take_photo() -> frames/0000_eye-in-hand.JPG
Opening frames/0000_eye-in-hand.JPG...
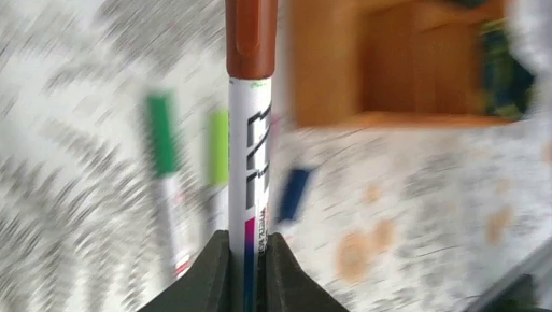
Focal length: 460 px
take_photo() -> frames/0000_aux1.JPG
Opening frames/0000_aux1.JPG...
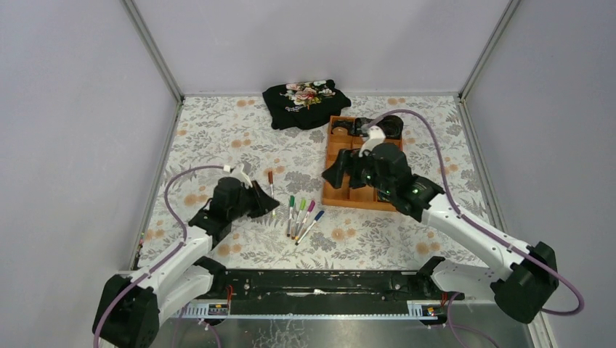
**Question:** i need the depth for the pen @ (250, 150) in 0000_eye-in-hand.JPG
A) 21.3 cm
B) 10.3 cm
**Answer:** B) 10.3 cm

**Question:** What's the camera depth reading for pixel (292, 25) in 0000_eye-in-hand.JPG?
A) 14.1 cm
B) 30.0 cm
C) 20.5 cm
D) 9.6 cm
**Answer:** B) 30.0 cm

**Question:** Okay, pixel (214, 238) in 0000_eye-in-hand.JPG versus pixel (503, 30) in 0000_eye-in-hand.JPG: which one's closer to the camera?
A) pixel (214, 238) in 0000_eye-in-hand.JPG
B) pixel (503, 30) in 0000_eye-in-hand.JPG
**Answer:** A) pixel (214, 238) in 0000_eye-in-hand.JPG

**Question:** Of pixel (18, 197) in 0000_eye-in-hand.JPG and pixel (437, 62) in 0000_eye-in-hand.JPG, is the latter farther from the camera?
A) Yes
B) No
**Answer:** A) Yes

